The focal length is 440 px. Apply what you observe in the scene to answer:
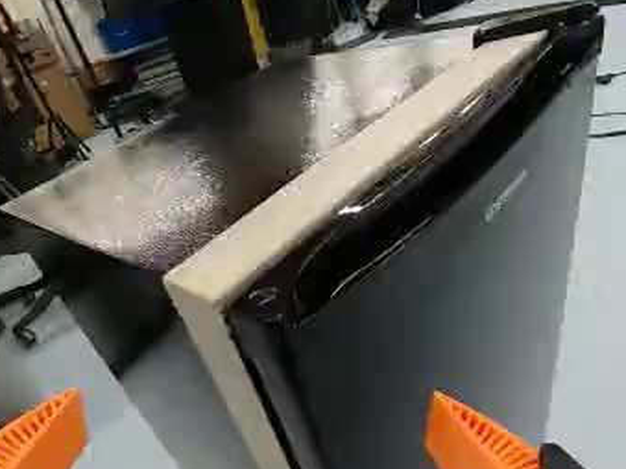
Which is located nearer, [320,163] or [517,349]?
[320,163]

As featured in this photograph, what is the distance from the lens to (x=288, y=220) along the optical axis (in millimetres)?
253

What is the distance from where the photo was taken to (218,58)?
3993 millimetres

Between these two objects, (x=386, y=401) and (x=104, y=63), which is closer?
(x=386, y=401)

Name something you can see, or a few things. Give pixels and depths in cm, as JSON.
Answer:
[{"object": "dark door", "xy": [457, 283], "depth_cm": 31.3}]

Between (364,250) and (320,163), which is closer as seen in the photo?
(364,250)

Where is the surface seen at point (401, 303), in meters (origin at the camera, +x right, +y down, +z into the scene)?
(0.051, 0.041, 0.261)

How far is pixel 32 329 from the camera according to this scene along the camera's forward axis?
1692 mm

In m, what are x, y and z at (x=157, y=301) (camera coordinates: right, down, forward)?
(-0.096, 0.042, 0.262)

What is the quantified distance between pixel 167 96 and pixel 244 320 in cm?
513.8

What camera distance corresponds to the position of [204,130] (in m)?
0.476

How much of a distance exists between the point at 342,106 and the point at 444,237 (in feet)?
0.626

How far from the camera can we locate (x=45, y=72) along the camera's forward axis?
4288 millimetres

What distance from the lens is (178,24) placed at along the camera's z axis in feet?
12.660

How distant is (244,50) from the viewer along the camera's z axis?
3984 millimetres

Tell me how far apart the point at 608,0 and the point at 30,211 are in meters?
4.604

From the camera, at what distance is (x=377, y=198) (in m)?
0.258

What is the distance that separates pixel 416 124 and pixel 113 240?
8.88 inches
